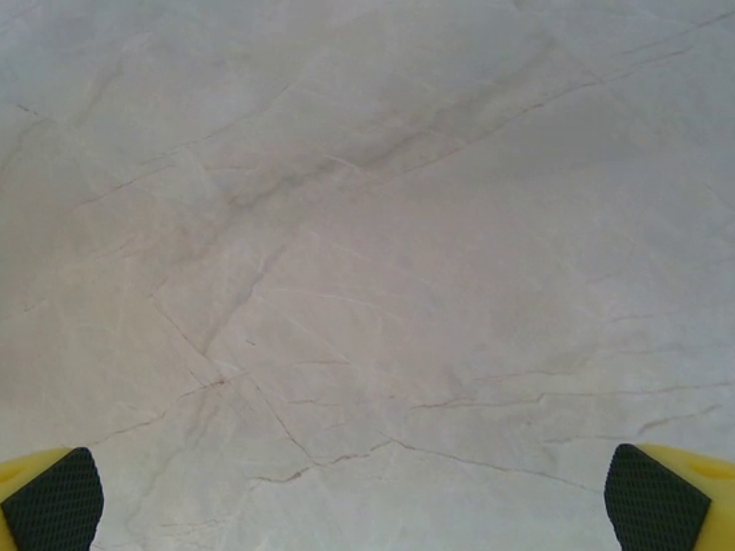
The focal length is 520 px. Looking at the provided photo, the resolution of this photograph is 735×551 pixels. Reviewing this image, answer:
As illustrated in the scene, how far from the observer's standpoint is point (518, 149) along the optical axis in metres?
0.210

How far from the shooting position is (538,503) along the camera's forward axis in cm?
19.7

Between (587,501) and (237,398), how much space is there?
0.148m

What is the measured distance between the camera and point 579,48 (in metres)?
0.206

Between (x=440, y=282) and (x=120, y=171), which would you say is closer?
(x=440, y=282)

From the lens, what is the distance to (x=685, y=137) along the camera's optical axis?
0.635ft

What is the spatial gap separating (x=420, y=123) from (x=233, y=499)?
7.28 inches

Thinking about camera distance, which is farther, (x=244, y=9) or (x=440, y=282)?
(x=244, y=9)

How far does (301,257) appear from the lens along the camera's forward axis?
0.761ft

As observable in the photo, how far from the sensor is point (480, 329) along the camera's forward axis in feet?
0.682

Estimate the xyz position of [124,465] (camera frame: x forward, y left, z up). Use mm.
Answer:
(249, 119, -93)

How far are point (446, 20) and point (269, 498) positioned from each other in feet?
0.721

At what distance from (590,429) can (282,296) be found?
0.134 metres

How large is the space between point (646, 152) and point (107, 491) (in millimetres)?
283

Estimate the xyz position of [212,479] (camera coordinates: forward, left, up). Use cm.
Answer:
(23.5, 7.1, -9.4)

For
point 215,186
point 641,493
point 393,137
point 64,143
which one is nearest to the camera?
point 641,493

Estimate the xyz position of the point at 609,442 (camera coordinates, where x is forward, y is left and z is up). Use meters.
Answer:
(0.192, -0.087, -0.060)

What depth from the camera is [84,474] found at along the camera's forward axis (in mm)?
87

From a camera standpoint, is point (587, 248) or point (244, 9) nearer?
point (587, 248)

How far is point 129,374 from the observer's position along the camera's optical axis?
0.253m

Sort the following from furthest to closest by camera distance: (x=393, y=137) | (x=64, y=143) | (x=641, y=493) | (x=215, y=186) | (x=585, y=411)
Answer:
(x=64, y=143)
(x=215, y=186)
(x=393, y=137)
(x=585, y=411)
(x=641, y=493)

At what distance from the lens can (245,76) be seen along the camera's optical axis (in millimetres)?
248

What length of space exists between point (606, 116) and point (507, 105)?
0.037 m
